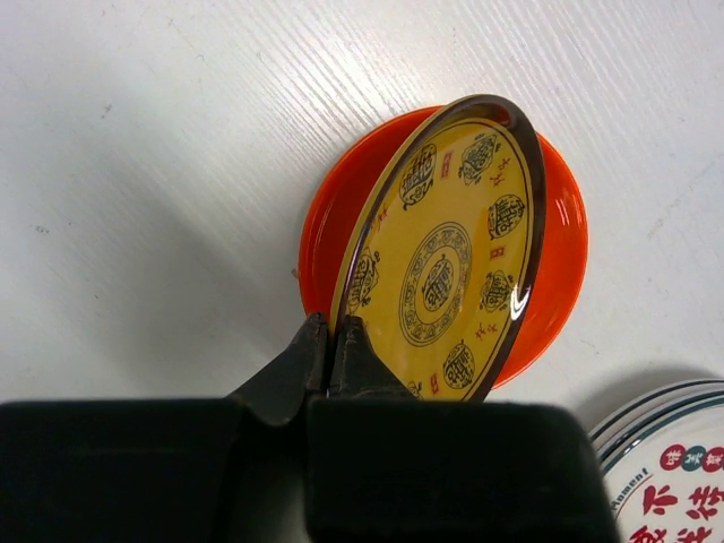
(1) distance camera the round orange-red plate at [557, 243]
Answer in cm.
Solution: 24.0 cm.
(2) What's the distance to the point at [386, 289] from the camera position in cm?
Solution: 16.5 cm.
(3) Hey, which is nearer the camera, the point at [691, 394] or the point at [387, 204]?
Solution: The point at [387, 204].
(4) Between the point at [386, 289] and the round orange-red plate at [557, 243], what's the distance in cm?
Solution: 12.5 cm.
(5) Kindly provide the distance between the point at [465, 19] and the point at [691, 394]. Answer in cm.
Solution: 24.1 cm.
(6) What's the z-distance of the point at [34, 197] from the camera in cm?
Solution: 20.1 cm.
